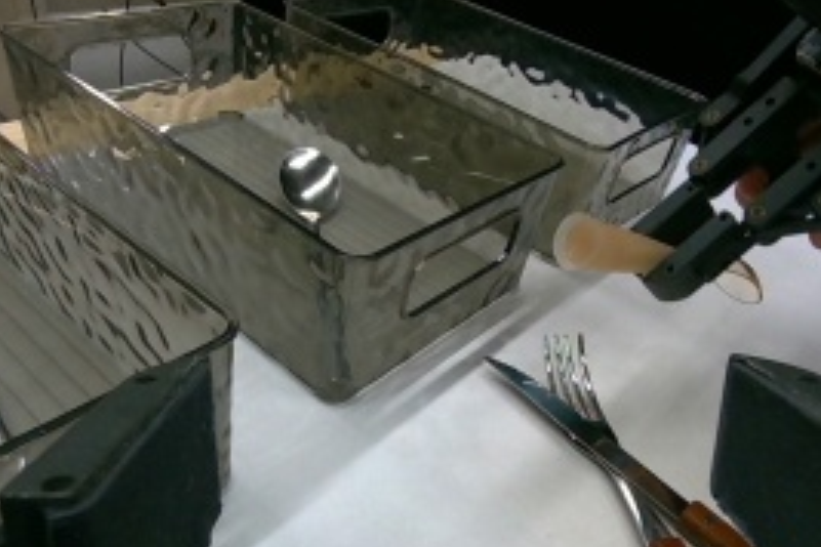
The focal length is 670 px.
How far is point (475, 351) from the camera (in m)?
0.327
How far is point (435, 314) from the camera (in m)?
0.307
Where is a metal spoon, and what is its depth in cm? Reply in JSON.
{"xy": [309, 170], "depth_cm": 38.1}
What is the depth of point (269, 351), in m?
0.298
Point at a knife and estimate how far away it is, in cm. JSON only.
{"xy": [702, 527], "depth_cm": 25.6}
